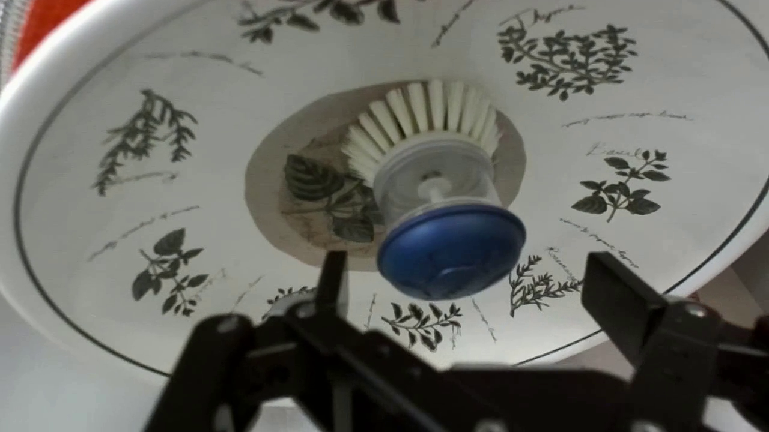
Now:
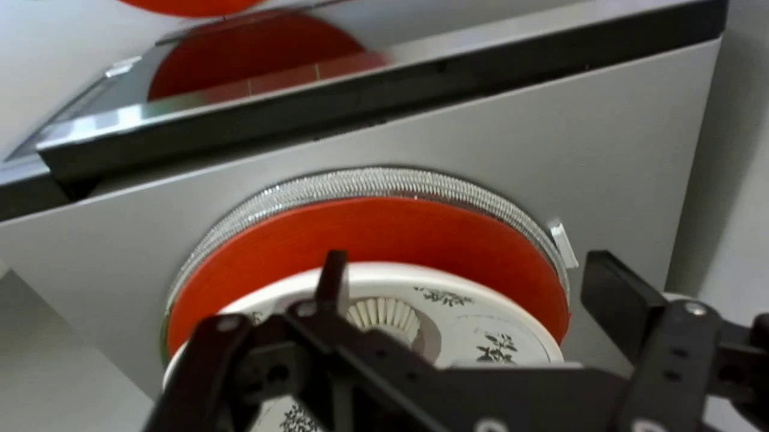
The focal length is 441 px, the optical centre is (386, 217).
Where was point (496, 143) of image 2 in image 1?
out of view
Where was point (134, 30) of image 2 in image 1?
out of view
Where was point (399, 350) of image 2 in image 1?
on the gripper
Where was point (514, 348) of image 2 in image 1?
[665, 177]
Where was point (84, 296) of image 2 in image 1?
out of view
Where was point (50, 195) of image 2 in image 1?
out of view
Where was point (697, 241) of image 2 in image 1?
out of view
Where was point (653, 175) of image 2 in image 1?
out of view
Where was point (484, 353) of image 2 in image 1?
[592, 193]
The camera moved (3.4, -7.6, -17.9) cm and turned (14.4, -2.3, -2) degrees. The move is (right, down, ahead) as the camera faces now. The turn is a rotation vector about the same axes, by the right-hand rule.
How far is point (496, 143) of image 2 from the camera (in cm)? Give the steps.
Same point in image 1: out of view, so can't triangulate
Depth ~ 32.0 cm
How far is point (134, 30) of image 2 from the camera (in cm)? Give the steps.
Same point in image 1: out of view, so can't triangulate
Depth ~ 53.1 cm
